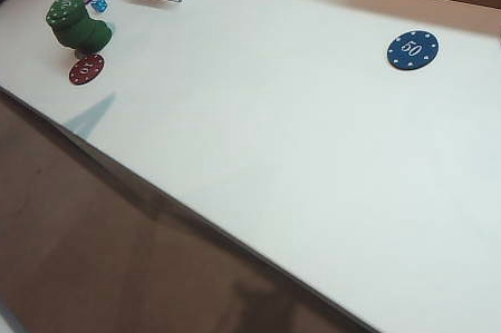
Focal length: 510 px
To fit around the blue chip at pixel (415, 47), the fingers should spread 3.8 cm.
